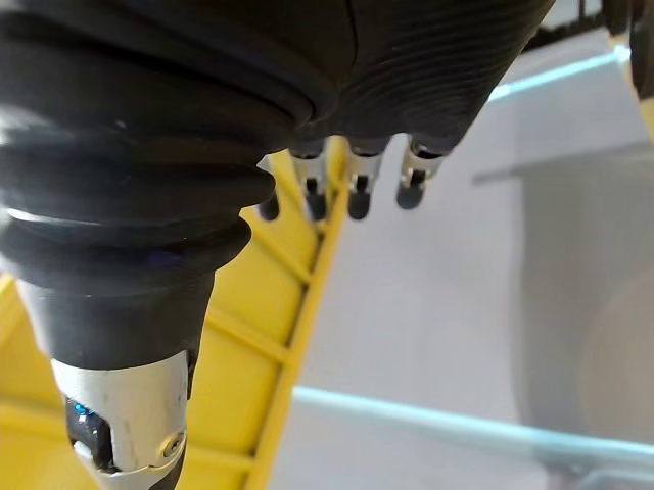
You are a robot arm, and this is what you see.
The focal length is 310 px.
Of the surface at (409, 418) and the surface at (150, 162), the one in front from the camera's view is the surface at (150, 162).
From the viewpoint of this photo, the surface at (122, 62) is 3.6 cm away.
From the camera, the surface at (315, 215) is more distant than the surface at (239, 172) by 10.7 cm.
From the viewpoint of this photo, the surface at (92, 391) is 6.3 cm away.
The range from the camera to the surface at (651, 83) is 41.7 cm.
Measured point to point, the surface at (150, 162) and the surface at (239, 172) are 1.9 cm apart.
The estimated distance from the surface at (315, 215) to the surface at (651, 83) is 57.1 cm.
